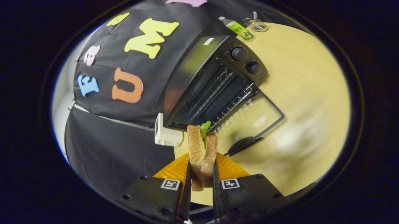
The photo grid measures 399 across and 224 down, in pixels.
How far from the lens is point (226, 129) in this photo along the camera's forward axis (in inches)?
12.64

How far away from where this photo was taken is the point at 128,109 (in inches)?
27.66

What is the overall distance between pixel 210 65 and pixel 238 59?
64mm

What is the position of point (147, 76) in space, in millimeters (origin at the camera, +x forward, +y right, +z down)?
(584, -392, -301)

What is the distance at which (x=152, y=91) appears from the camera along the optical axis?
666mm

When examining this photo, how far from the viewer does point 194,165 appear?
10.2cm

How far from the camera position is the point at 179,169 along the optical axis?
9.0 centimetres

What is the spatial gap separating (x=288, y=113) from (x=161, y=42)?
76.9cm

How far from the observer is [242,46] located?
0.157 meters

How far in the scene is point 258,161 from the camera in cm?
19.8

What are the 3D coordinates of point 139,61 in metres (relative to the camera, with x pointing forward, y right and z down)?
(0.496, -0.442, -0.413)

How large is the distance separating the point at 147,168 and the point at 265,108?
0.910 metres

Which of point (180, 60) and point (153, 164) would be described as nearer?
point (180, 60)

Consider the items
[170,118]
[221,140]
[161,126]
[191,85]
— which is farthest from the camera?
[161,126]

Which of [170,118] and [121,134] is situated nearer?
[170,118]

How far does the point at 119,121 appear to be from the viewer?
74.4 cm

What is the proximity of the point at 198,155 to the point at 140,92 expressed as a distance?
0.751m
